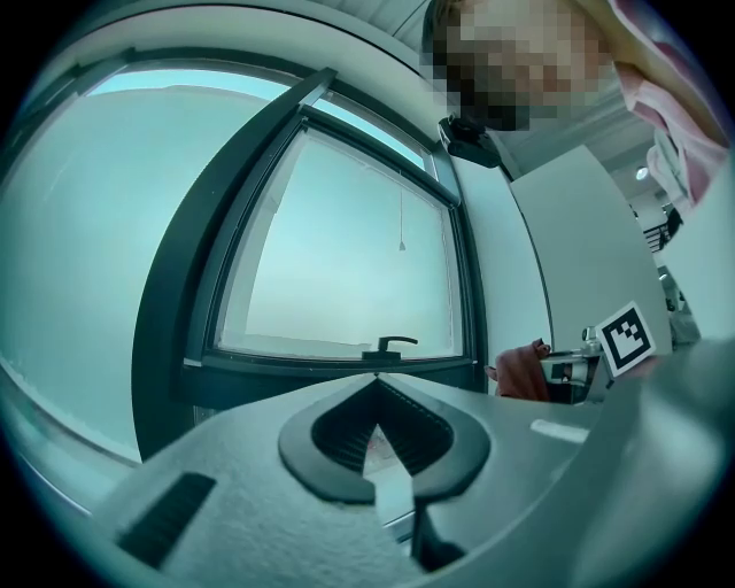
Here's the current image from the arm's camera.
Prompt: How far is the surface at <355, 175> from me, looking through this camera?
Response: 58.9 centimeters, roughly.

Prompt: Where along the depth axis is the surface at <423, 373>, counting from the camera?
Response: The camera is 45.3 centimeters from the surface at <423, 373>.

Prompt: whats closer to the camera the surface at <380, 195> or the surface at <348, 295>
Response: Looks like the surface at <348, 295>.

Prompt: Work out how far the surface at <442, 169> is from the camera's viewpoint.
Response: 95.9 centimeters from the camera.

